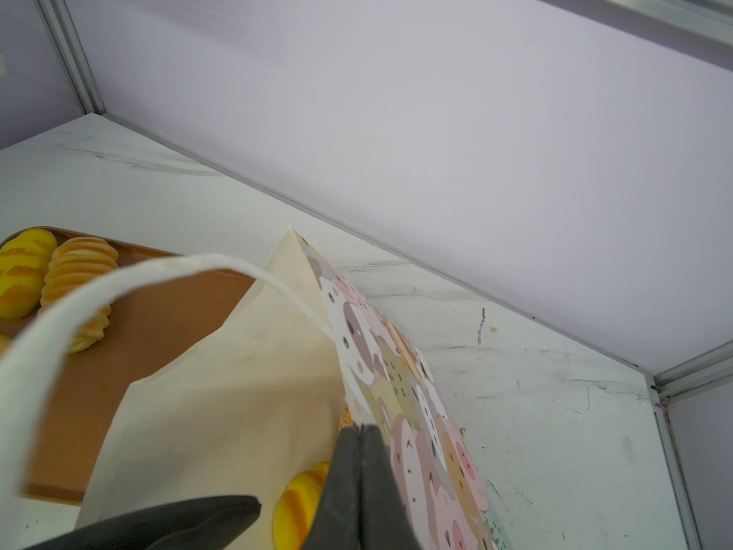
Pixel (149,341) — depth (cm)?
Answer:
36.5
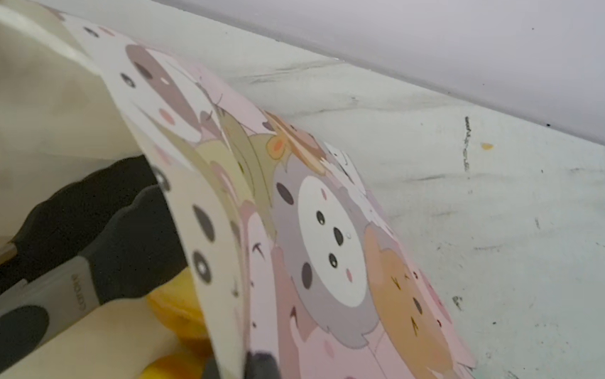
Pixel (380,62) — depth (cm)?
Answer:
56.0
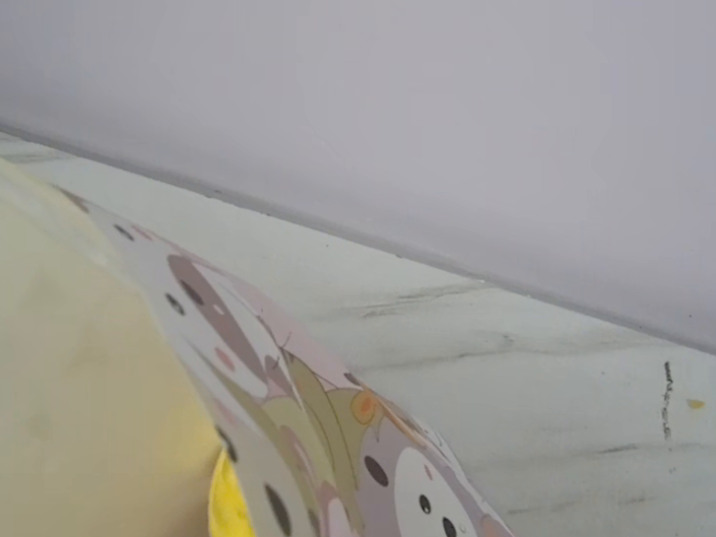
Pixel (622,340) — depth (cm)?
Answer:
52.0
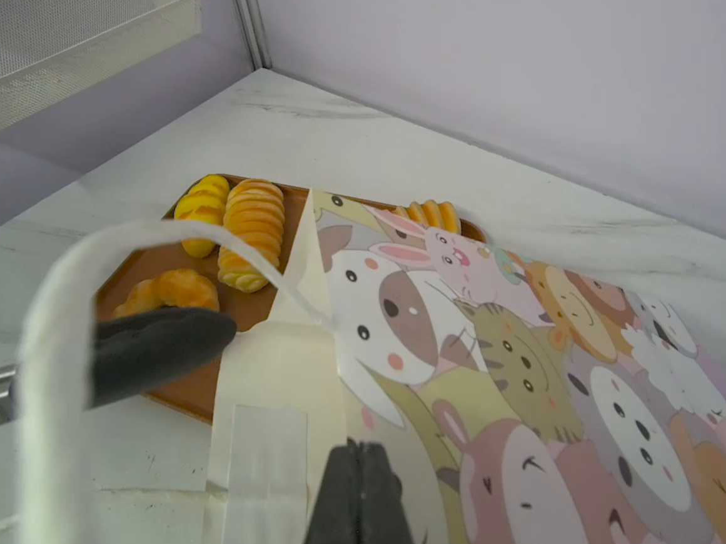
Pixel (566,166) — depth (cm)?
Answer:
52.2
